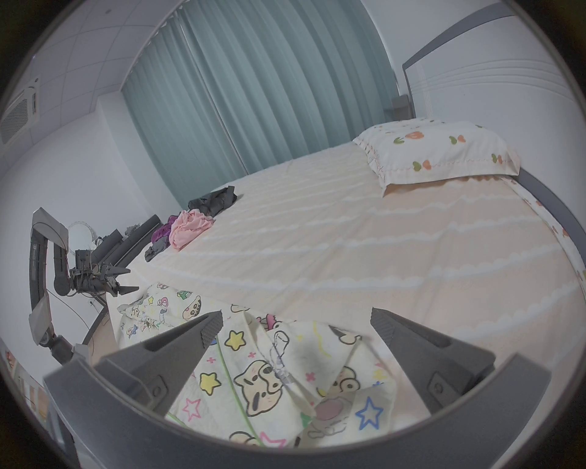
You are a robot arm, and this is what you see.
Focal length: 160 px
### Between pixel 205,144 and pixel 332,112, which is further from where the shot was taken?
pixel 205,144

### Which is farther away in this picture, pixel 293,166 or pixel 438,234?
pixel 293,166

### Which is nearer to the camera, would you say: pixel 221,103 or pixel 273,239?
pixel 273,239

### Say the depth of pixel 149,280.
0.452 meters

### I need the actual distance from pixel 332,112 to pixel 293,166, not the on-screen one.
0.731 meters

